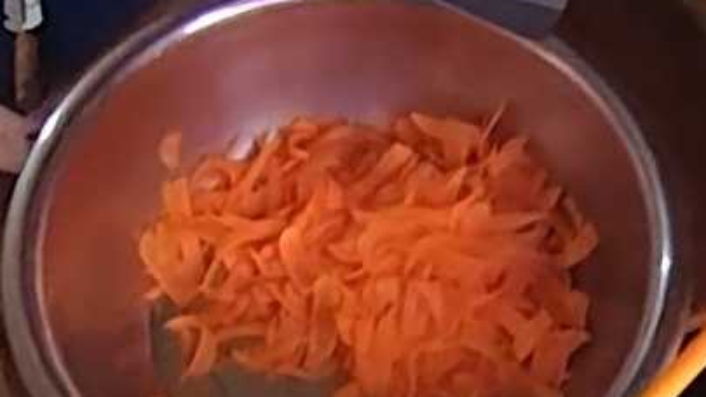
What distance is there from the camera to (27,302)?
849 millimetres

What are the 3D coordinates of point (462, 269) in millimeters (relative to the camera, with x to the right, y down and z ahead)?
(97, 63, 947)

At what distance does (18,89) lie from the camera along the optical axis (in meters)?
1.027

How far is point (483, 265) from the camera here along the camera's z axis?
94.5 cm

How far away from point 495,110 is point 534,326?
0.224 m

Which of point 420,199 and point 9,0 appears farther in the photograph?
point 9,0

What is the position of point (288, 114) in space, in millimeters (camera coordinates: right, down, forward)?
(-68, -88, 1123)

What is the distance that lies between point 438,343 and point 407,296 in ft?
0.166

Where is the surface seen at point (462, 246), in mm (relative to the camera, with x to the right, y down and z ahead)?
(98, 43, 948)

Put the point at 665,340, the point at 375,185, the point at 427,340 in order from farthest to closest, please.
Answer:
the point at 375,185
the point at 427,340
the point at 665,340

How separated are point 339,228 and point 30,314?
29.8 centimetres

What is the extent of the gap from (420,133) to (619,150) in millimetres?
194

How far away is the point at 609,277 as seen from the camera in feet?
3.155

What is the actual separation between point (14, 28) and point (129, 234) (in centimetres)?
24.3

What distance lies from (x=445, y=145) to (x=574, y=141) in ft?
0.405

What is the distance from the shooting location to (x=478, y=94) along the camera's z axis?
3.433 ft

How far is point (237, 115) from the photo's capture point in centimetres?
113.7

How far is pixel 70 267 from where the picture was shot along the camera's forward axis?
1.132 metres

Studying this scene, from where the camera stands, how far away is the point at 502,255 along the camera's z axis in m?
0.950

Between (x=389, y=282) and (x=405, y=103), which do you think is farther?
(x=405, y=103)

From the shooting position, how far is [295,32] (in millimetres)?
1090

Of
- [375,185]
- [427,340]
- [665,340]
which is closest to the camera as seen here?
[665,340]

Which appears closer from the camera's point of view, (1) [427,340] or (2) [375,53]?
(1) [427,340]
